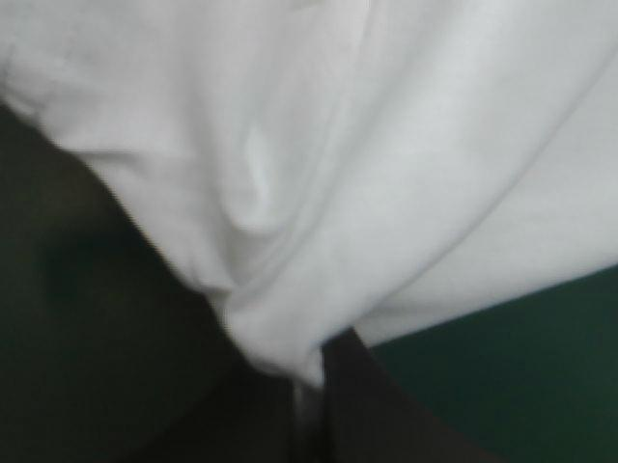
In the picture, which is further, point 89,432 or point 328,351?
point 89,432

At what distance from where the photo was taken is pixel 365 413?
7.0cm

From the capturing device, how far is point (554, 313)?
126 millimetres

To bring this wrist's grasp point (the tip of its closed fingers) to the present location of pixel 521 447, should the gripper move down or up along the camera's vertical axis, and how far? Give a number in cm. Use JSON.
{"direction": "down", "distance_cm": 3.5}

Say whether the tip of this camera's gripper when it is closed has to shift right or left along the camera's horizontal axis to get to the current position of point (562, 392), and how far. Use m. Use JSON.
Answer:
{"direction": "right", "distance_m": 0.069}

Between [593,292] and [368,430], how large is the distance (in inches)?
3.54

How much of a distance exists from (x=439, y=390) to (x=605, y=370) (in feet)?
0.152

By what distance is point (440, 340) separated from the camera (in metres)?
0.124

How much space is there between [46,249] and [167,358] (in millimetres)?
38

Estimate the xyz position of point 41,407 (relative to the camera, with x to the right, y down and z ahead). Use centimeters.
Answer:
(-6.4, 4.9, 11.8)

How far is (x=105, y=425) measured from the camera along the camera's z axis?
12.1 cm

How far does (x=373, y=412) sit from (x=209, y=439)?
0.94 inches

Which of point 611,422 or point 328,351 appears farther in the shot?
point 611,422

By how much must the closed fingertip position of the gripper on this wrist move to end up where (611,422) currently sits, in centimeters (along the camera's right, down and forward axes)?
(8.5, 2.9, 1.5)

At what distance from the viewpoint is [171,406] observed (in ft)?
0.399

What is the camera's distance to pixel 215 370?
0.120 metres

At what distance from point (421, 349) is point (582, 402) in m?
0.050

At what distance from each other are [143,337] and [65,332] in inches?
0.69

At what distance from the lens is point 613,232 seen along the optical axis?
116 millimetres

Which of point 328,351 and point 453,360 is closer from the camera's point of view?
point 328,351

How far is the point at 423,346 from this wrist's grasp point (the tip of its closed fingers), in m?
0.030

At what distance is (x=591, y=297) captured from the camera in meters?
0.126

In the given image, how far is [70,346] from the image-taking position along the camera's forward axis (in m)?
0.114

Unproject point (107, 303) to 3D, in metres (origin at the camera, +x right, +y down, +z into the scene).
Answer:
(-0.046, 0.022, 0.112)

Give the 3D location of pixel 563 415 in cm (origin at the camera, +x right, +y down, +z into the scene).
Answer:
(7.2, 5.8, 13.4)
